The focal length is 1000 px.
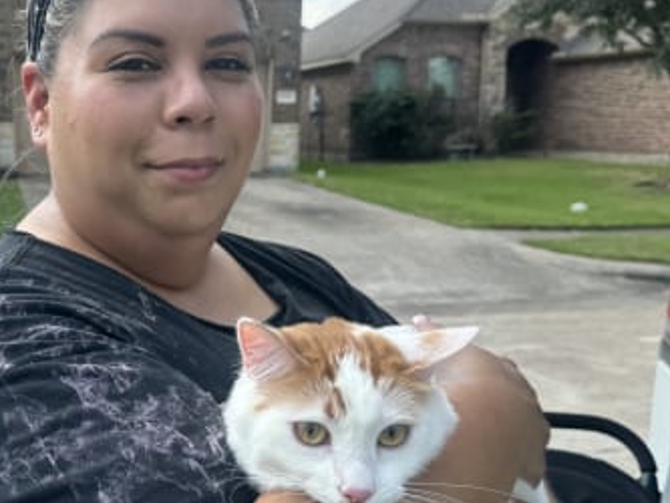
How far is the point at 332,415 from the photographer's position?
1.28 meters

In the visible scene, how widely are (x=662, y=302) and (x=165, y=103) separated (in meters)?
9.31

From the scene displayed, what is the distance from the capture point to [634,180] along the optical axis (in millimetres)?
22053

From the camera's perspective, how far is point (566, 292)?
10.4 metres

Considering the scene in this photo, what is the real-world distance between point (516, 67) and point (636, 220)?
18.4 meters

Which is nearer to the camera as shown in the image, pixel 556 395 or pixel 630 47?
pixel 556 395

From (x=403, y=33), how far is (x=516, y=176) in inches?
337

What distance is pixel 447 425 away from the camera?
1260 mm

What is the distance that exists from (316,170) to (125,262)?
23.6m

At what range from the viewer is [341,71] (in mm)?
30577

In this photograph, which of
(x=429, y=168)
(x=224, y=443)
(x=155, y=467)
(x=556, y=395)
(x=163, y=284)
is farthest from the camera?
(x=429, y=168)

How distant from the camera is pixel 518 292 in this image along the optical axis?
10373 mm

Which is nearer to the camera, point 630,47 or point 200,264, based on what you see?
point 200,264

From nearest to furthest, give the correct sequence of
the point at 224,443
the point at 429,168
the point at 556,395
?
the point at 224,443 < the point at 556,395 < the point at 429,168

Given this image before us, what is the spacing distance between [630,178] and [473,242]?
413 inches

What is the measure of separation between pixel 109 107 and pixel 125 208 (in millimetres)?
141

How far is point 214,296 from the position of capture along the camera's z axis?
4.96 ft

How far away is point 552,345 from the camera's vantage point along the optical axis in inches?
314

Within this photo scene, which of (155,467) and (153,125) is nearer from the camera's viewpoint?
(155,467)

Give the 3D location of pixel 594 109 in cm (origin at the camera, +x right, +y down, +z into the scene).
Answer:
(715, -392, 2962)

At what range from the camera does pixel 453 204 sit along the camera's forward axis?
16823mm

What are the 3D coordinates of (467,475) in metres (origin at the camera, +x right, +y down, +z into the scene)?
(0.15, 0.25, 1.15)

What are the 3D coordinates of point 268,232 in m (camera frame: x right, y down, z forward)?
(-0.95, -0.26, 14.15)
